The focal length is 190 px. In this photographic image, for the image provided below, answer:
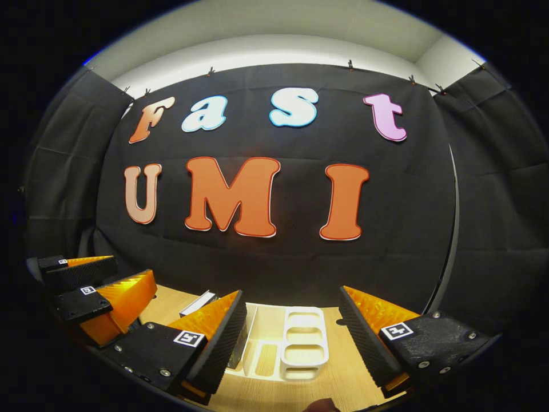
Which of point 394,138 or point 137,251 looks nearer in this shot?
point 394,138

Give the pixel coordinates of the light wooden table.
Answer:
(343, 380)

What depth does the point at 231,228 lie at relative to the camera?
654 mm

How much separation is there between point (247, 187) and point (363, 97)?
66.9 centimetres

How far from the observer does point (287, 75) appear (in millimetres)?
645

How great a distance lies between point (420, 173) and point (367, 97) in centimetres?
43.7

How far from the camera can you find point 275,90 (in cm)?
65.2

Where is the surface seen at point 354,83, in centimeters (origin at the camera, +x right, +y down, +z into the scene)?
(35.5, -65.0, 61.0)

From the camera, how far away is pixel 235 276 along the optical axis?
67.8 cm

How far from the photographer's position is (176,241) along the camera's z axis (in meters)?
0.687

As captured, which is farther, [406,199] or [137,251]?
[137,251]

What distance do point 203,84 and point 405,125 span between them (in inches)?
38.79

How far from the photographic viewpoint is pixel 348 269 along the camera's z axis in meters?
0.620

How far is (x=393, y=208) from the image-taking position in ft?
1.928

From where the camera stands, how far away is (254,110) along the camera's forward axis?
0.653 metres

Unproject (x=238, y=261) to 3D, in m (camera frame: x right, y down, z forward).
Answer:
(-0.138, 0.237, 0.666)

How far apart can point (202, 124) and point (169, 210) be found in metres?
0.431

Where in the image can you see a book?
(197, 302)
